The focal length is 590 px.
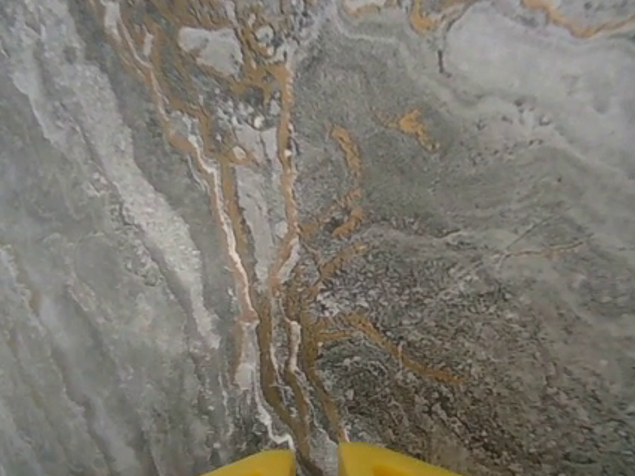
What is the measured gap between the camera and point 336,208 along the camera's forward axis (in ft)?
0.324

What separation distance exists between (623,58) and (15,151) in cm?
13.7

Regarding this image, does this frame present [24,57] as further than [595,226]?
Yes

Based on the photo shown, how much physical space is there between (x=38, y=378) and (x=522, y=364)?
0.129 metres

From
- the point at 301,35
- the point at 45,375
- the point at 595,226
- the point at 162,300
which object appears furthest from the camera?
the point at 45,375

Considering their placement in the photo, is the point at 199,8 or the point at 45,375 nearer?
the point at 199,8

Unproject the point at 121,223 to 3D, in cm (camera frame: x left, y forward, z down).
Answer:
(4.3, 12.9, -0.3)

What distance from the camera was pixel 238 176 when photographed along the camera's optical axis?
109 millimetres

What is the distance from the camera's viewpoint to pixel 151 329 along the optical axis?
0.128m

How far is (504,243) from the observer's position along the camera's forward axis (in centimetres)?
8.4

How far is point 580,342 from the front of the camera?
0.080 m

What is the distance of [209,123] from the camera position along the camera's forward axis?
11.1cm

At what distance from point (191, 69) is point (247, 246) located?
0.036 metres

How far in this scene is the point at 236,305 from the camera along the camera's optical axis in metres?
0.114

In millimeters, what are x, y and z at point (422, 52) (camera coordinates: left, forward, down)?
(-15, 87, -27)

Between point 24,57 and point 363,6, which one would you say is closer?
point 363,6

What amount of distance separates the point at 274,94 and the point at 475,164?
1.50 inches

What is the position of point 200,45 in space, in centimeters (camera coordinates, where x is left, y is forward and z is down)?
(2.2, 11.0, -3.6)

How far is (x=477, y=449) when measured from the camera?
0.091 m

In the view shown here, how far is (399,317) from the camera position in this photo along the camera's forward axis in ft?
0.312

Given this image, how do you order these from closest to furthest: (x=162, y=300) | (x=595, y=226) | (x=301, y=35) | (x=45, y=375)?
1. (x=595, y=226)
2. (x=301, y=35)
3. (x=162, y=300)
4. (x=45, y=375)

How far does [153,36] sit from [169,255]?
0.044 meters

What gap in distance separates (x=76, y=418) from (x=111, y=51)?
3.63 inches
